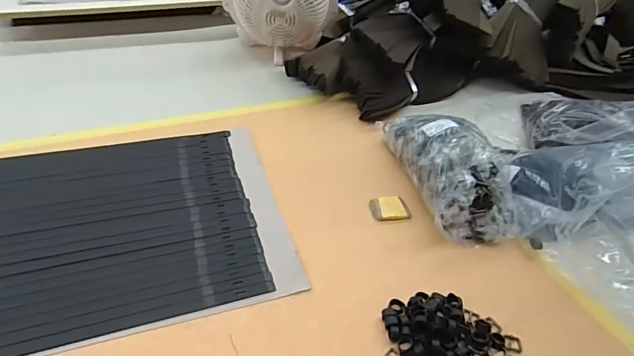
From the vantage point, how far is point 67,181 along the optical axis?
65.1cm

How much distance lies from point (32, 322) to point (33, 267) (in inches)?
3.26

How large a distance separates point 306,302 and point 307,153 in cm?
30.0

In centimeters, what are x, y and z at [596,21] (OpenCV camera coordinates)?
(68.6, -38.4, 104.5)

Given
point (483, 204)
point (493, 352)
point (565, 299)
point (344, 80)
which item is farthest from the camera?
point (344, 80)

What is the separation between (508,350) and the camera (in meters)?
0.50

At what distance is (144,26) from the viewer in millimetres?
1117

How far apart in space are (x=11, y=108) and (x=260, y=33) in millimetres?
546

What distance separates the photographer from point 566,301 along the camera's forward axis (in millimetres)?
557

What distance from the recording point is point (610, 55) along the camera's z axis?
1.07 metres

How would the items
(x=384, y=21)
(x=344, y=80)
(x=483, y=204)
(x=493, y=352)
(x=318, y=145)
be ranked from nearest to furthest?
(x=493, y=352)
(x=483, y=204)
(x=318, y=145)
(x=344, y=80)
(x=384, y=21)

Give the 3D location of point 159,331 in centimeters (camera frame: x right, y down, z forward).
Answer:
(-17.3, 16.9, 46.7)

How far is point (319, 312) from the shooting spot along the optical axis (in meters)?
0.52

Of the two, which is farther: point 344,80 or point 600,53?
point 600,53

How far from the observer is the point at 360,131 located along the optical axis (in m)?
0.80

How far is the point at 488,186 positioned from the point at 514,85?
485 millimetres

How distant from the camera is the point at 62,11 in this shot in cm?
99.5

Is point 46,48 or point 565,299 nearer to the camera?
point 565,299

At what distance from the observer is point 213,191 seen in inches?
25.79

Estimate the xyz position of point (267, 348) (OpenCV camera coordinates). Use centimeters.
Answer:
(-5.6, 19.2, 47.7)

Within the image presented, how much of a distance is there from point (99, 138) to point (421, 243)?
573 mm

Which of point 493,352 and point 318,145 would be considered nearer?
point 493,352

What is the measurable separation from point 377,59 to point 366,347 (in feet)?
1.94
